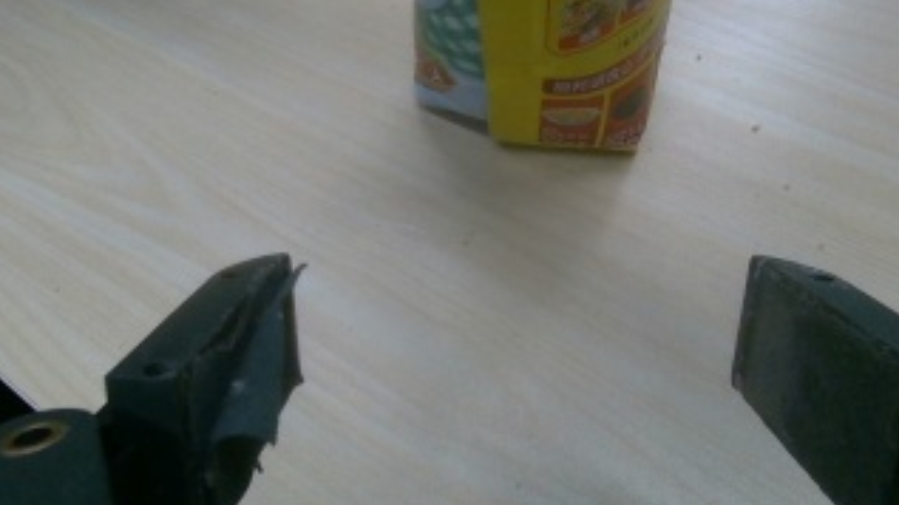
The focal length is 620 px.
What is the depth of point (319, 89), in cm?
21.9
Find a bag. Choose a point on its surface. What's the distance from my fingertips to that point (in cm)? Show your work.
Where the fingertips would meet: pixel (506, 294), depth ≈ 11.2 cm
Bag: pixel (554, 21), depth ≈ 14.6 cm
Forward = object depth - fingertip depth = 14.6 - 11.2 = 3.4 cm
Right of the fingertips ≈ 1.4 cm
Down from the fingertips ≈ -6.2 cm
Total distance = √(forward² + right² + down²) = √(3.4² + 1.4² + (-6.2)²) = 7.2 cm
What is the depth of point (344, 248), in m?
0.177
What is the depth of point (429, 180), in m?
0.193
